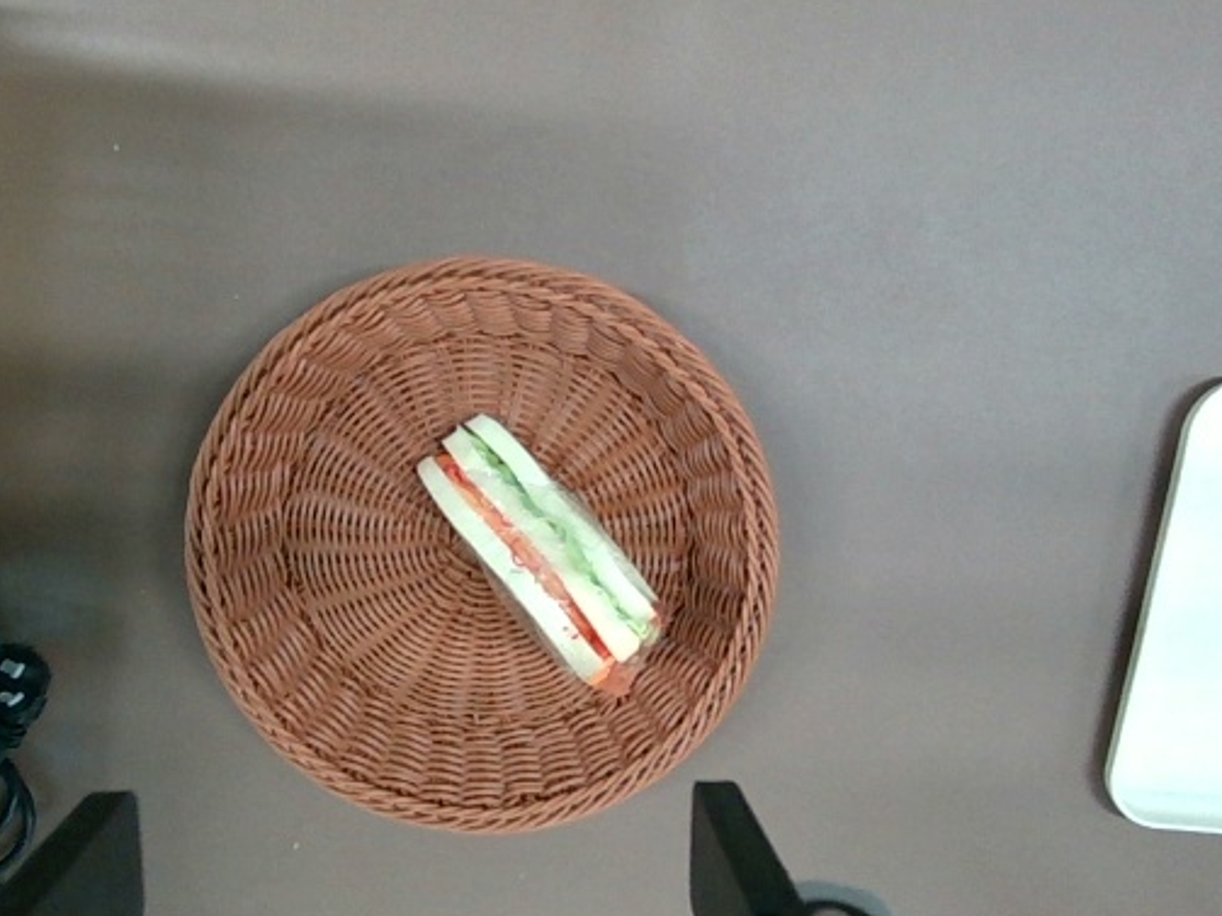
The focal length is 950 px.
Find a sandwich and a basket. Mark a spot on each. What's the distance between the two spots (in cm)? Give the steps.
Sandwich: pixel (540, 550), depth: about 42.5 cm
Basket: pixel (331, 608), depth: about 51.4 cm
Difference in the image plane: about 12.2 cm
Depth difference = 51.4 - 42.5 = 8.9 cm
Total distance = sqrt(difference in the image plane^2 + depth difference^2) = sqrt(12.2^2 + 8.9^2) = 15.1 cm
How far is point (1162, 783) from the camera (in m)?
0.555
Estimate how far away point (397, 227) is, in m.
0.493
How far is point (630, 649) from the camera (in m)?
0.397
